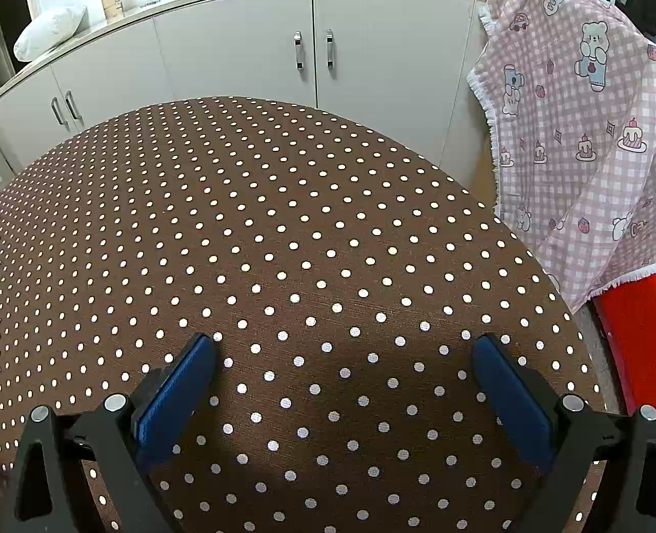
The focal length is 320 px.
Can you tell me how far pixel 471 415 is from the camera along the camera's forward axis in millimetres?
95

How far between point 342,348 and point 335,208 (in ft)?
0.23

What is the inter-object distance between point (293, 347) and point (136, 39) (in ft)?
2.72

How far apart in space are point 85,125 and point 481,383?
107.8cm

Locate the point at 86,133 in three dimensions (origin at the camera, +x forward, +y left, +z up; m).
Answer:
(0.227, 0.243, 0.127)

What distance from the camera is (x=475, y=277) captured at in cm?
12.6

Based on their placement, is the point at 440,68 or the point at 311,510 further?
the point at 440,68

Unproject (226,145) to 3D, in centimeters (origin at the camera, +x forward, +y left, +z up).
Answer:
(18.8, 6.6, 7.7)

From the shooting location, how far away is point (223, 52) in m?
0.59

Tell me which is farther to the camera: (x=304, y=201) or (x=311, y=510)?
(x=304, y=201)

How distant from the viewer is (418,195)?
15.3 centimetres

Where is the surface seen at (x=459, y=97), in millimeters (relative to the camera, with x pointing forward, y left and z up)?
(696, -344, 441)

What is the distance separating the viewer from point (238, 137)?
19.1 centimetres

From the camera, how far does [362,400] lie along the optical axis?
0.10 m

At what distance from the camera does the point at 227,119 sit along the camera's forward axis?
0.20 meters

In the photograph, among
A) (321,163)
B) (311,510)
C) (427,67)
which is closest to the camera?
(311,510)

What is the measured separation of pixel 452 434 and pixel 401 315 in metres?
0.05

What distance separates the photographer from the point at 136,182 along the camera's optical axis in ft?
0.57

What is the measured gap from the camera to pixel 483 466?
84 millimetres

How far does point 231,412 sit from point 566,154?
0.66m

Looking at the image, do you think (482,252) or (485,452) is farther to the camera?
(482,252)

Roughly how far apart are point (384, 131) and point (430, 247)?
755 mm

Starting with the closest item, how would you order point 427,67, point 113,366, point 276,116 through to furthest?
point 113,366, point 276,116, point 427,67
